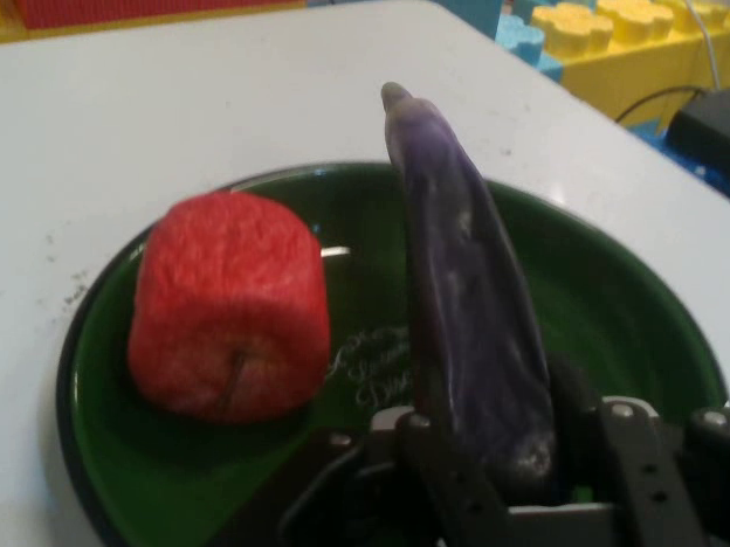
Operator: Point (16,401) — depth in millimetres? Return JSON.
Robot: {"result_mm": 252}
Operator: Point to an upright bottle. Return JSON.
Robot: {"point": null}
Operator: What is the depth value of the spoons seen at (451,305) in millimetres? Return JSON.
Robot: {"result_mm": null}
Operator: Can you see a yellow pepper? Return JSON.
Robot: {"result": false}
